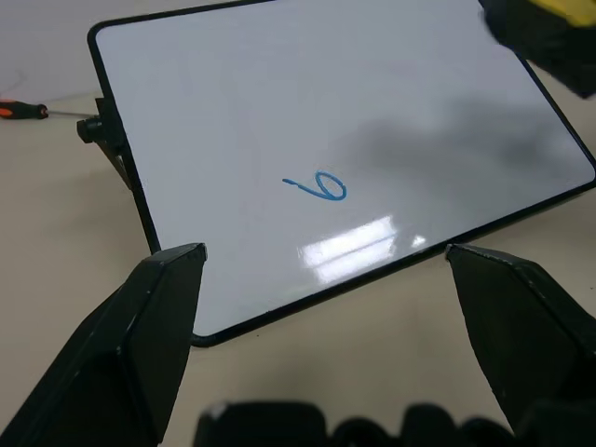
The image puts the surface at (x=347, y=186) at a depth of 199 millimeters.
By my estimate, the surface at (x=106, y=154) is 205 millimeters from the camera.
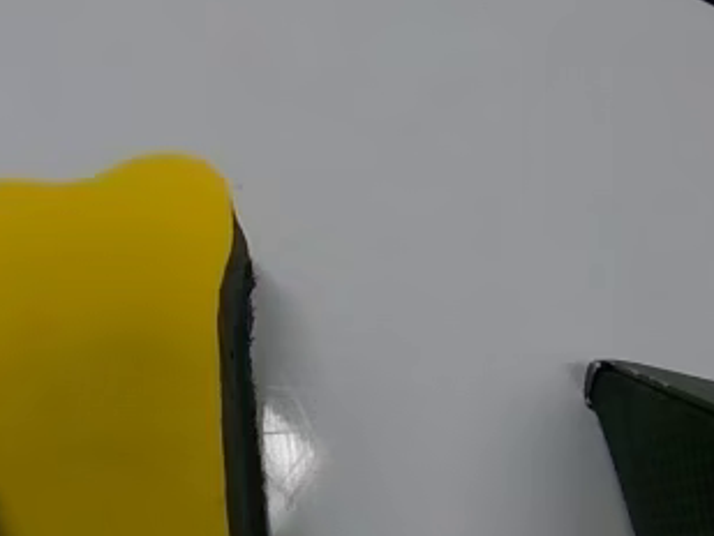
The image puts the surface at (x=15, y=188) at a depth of 102 millimeters.
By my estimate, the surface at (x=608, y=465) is 111 millimeters from the camera.
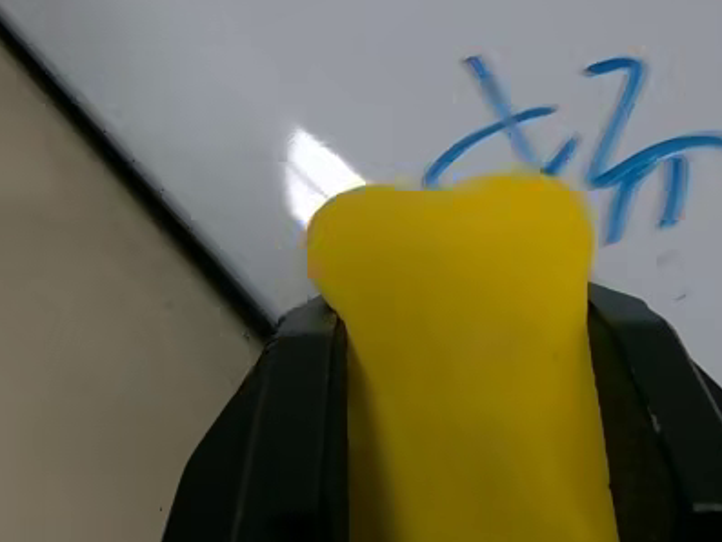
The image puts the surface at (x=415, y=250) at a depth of 92 millimeters.
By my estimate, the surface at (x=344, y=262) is 93 millimeters from the camera.
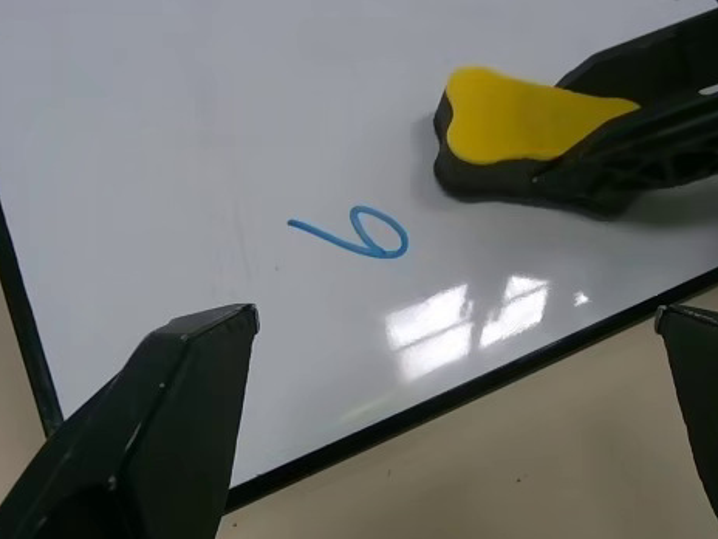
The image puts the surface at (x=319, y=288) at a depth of 171 millimeters.
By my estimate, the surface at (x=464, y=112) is 172 millimeters from the camera.
